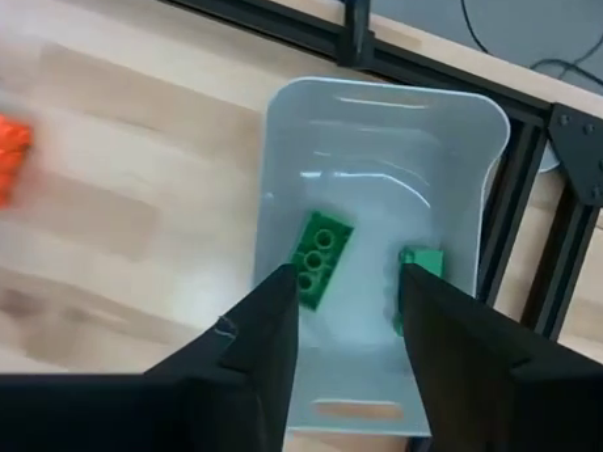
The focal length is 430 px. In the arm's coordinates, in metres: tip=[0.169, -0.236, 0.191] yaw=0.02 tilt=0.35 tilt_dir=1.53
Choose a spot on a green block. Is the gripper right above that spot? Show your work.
Green block: pixel (327, 233)
Where the gripper would land: (327, 238)
Offset right in the image ≈ -0.001 m
Offset up in the image ≈ 0.003 m
Image right, in the arm's axes = (cos(yaw), sin(yaw)) = (cos(0.02), sin(0.02)) = (1.000, 0.020)
Image up, in the arm's axes = (-sin(yaw), cos(yaw)) = (-0.020, 1.000)
Move = offset right × image right + offset up × image up = -0.001 × (1.000, 0.020) + 0.003 × (-0.020, 1.000) = (-0.001, 0.003) m
Target = tip + move = (0.169, -0.236) + (-0.001, 0.003) = (0.168, -0.233) m
Distance to move = √((-0.001)² + 0.003²) = 0.003 m
Lined up (within 0.02 m)? 0.003 < 0.02, so yes
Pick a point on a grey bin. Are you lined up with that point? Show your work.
Grey bin: pixel (382, 152)
Where the gripper would land: (327, 238)
Offset right in the image ≈ 0.039 m
Offset up in the image ≈ 0.060 m
Image right, in the arm's axes = (cos(yaw), sin(yaw)) = (cos(0.02), sin(0.02)) = (1.000, 0.020)
Image up, in the arm's axes = (-sin(yaw), cos(yaw)) = (-0.020, 1.000)
Move = offset right × image right + offset up × image up = 0.039 × (1.000, 0.020) + 0.060 × (-0.020, 1.000) = (0.038, 0.061) m
Target = tip + move = (0.169, -0.236) + (0.038, 0.061) = (0.207, -0.175) m
Distance to move = √(0.038² + 0.061²) = 0.072 m
Lined up (within 0.02 m)? 0.072 ≥ 0.02, so no
